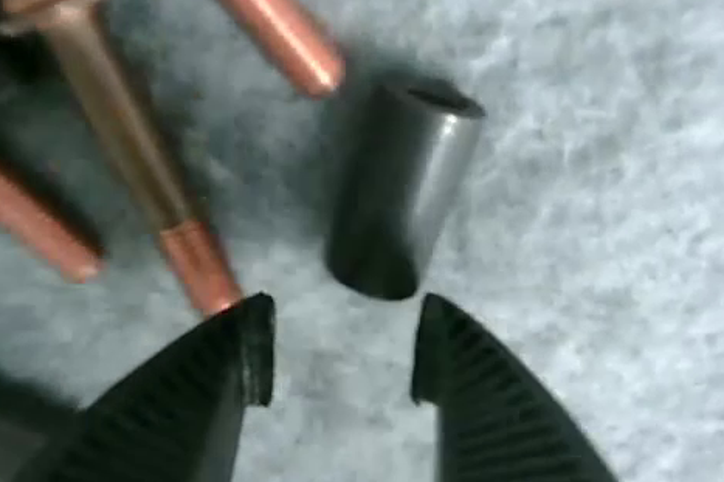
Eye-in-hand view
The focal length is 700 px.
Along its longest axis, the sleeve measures 0.037 m.
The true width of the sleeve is 0.020 m.
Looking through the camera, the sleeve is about 0.106 m away.
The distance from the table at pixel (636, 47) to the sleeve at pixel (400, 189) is 0.043 m.
